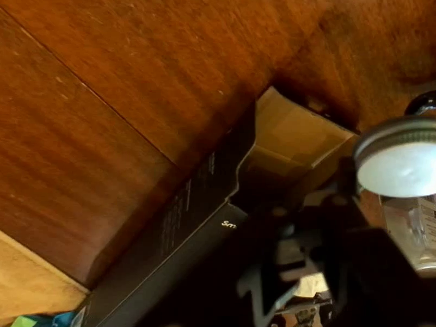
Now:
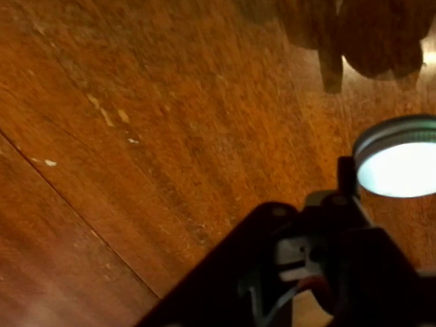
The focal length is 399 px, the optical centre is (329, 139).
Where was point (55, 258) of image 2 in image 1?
[4, 75]
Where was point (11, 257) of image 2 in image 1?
out of view
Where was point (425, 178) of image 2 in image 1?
moved
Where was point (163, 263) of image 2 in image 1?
[112, 69]
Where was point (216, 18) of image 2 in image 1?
out of view
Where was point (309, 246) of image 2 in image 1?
on the gripper
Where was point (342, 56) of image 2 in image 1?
out of view
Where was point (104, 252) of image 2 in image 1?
[48, 60]
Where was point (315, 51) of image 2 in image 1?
out of view
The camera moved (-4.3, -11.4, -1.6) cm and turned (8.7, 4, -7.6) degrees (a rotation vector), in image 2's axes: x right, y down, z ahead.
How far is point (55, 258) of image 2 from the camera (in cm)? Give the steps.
Match in image 1: (4, 75)
Lens distortion: small
Corrected for the turn = (4, 75) rotated by (-8.7, -4, 7.6) degrees = (-29, 88)
Parallax in y = 88 - 258 = -170 px
Pixels from centre = 88 - 139 = -51 px
Depth = (focal length × move down - pixels from centre × move ahead) / parallax = (399 × (-11.4) - (-51) × (-1.6)) / (-170) = (-4548.6 - 81.6) / (-170) = -4630.2 / (-170) = 27.2 cm
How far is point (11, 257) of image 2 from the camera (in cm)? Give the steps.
Match in image 1: out of view, so can't triangulate
Depth by eye ≈ 26.9 cm
